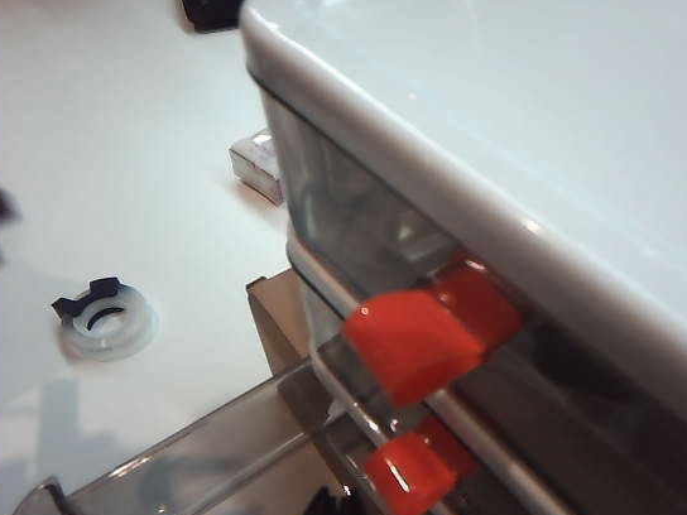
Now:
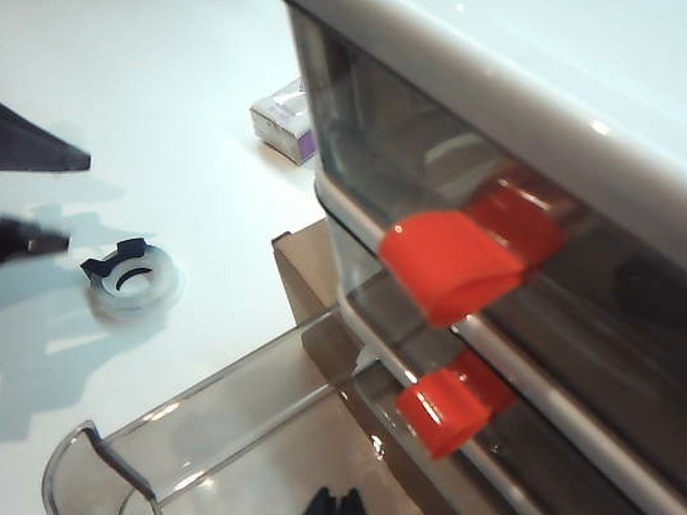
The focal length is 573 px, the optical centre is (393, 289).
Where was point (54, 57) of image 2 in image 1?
[34, 92]
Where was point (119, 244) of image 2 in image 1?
[91, 283]
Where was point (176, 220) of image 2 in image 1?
[151, 258]
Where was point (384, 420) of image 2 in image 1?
[354, 473]
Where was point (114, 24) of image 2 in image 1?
[95, 61]
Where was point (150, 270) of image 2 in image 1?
[123, 310]
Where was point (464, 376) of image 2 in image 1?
[429, 440]
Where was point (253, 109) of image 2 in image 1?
[232, 149]
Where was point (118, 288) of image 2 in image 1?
[89, 328]
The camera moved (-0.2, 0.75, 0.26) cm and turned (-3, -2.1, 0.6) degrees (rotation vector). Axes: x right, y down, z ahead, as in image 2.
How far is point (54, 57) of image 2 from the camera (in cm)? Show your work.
In image 1: (34, 92)
Lens distortion: small
Without the rotation = (34, 92) rotated by (3, 2.1, -0.6) degrees = (54, 66)
Parallax in y = 66 − 57 = 9 px, too small to triangulate
Depth by eye ≈ 52.3 cm
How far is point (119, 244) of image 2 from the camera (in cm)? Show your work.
In image 1: (91, 283)
Lens distortion: small
Without the rotation = (91, 283) rotated by (3, 2.1, -0.6) degrees = (117, 256)
Parallax in y = 256 − 244 = 12 px
Pixels from centre = 256 − 289 = -33 px
Depth = (focal length × move down − pixels from centre × move ahead) ÷ parallax = (573 × 0.75 − (-33) × 0.26) ÷ 12 = (429.75 − (-8.58)) ÷ 12 = 438.33 ÷ 12 = 36.5 cm
